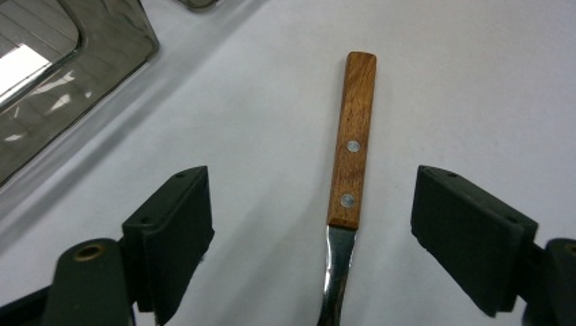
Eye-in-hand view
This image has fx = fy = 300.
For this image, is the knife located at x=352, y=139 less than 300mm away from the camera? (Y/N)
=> Y.
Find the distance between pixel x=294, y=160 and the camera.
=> About 144mm.
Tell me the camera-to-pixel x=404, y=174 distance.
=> About 143mm.
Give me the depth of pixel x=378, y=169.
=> About 144mm.
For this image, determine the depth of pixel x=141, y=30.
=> About 150mm.
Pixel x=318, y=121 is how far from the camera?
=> About 154mm.
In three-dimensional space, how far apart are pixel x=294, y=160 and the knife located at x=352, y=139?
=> About 30mm.
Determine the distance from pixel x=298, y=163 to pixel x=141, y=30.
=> About 105mm.
